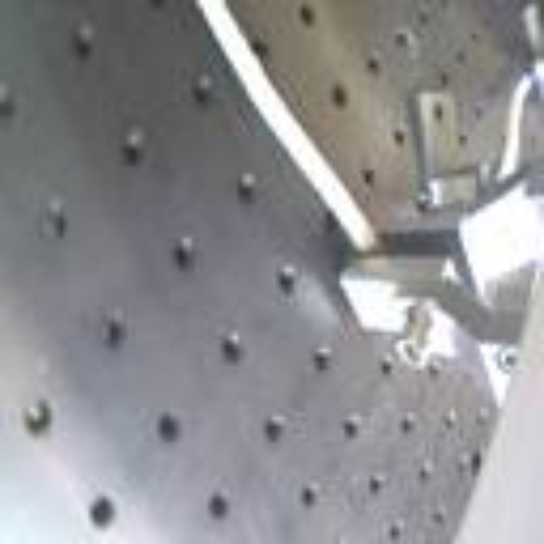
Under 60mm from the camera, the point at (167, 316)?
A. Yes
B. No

B.

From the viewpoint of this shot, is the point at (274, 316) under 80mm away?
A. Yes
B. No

B.

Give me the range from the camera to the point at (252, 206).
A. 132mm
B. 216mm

A.

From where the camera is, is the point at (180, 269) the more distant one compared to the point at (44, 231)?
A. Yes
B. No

A.

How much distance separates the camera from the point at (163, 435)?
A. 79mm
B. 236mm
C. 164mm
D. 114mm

D.

